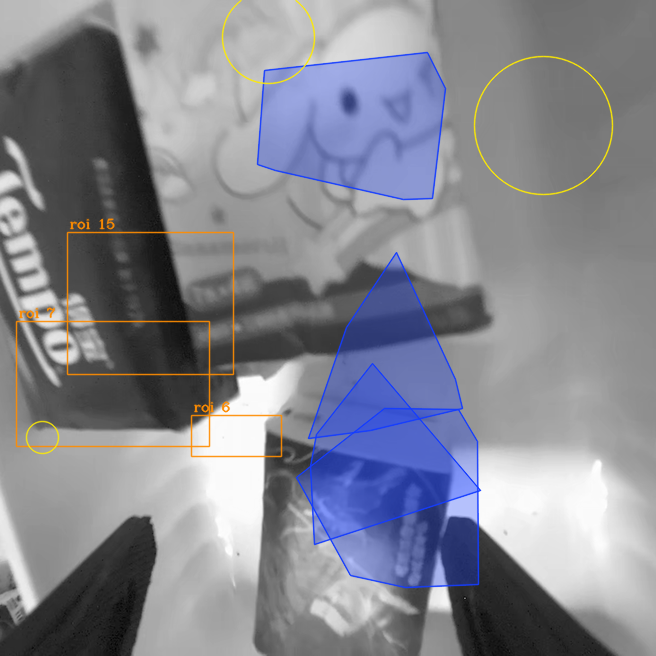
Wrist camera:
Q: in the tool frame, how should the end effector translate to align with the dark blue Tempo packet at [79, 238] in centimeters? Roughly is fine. left: 4 cm / up: 7 cm
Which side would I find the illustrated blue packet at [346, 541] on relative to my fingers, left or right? right
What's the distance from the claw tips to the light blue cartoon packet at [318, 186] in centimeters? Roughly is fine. approximately 8 cm
